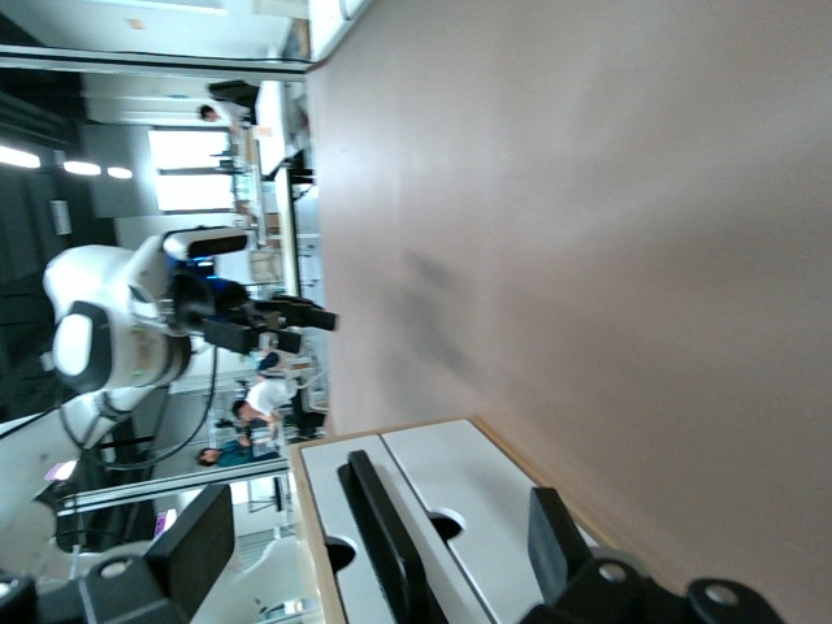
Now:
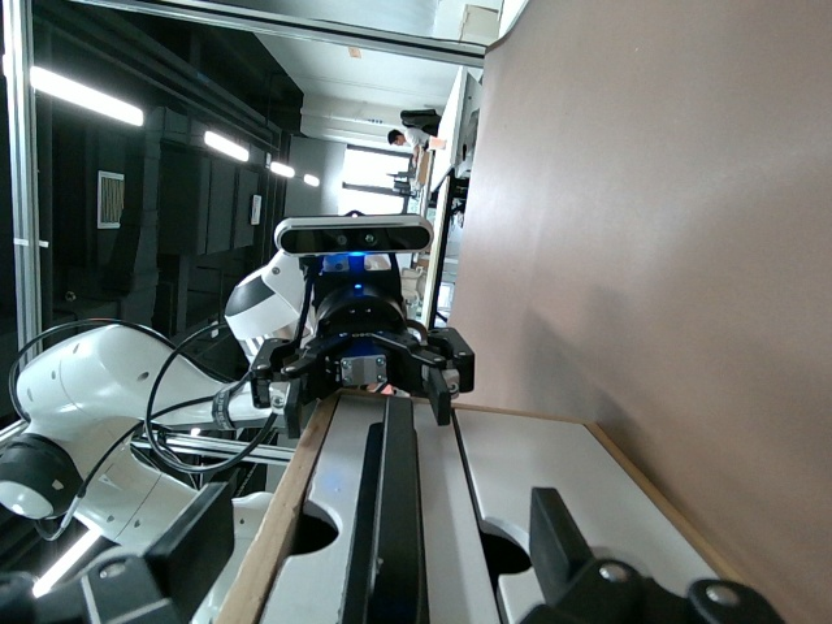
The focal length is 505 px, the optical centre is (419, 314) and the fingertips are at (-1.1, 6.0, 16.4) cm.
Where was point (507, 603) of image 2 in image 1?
[460, 558]
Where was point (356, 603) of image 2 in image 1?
[395, 589]
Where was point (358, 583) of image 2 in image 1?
[389, 577]
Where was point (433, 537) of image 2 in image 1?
[412, 534]
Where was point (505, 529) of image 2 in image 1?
[442, 513]
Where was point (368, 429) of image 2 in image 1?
[337, 473]
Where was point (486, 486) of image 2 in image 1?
[424, 487]
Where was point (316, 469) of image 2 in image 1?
[320, 513]
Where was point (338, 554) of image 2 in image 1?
[364, 563]
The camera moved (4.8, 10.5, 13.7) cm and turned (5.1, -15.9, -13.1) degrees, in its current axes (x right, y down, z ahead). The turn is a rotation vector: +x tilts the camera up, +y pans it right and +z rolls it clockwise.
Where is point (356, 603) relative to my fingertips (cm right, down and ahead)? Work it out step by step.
Same point in image 1: (395, 589)
Lens distortion: small
Without the rotation = (395, 589) rotated by (-5.1, 15.9, 13.1) degrees = (466, 656)
Parallax in x = 466 − 356 = 110 px
Pixels from centre = 466 − 419 = 47 px
Depth = (focal length × move right − pixels from centre × move ahead) / parallax = (505 × 4.8 − 47 × 13.7) / 110 = (2424 − 643.9) / 110 = 1780.1 / 110 = 16.2 cm
Right of the camera = (x − centre x) × depth / focal length = (356 − 419) × 16.2 / 505 = -2.0 cm
Down from the camera = (y − centre y) × depth / focal length = (603 − 314) × 16.2 / 505 = 9.3 cm
Offset = (right, down, depth) − fingertips = (-2.0, 9.3, 16.2) − (-1.1, 6.0, 16.4) = (-0.9, 3.3, -0.2) cm
Would the fingertips close on that exact spot? no
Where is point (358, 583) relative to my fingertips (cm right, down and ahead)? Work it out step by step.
Same point in image 1: (389, 577)
Lens distortion: small
Without the rotation = (389, 577) rotated by (-5.1, 15.9, 13.1) degrees = (463, 640)
Parallax in x = 463 − 358 = 105 px
Pixels from centre = 463 − 419 = 44 px
Depth = (focal length × move right − pixels from centre × move ahead) / parallax = (505 × 4.8 − 44 × 13.7) / 105 = (2424 − 602.8) / 105 = 1821.2 / 105 = 17.3 cm
Right of the camera = (x − centre x) × depth / focal length = (358 − 419) × 17.3 / 505 = -2.1 cm
Down from the camera = (y − centre y) × depth / focal length = (583 − 314) × 17.3 / 505 = 9.2 cm
Offset = (right, down, depth) − fingertips = (-2.1, 9.2, 17.3) − (-1.1, 6.0, 16.4) = (-1.0, 3.2, 0.9) cm
Would the fingertips close on that exact spot? no
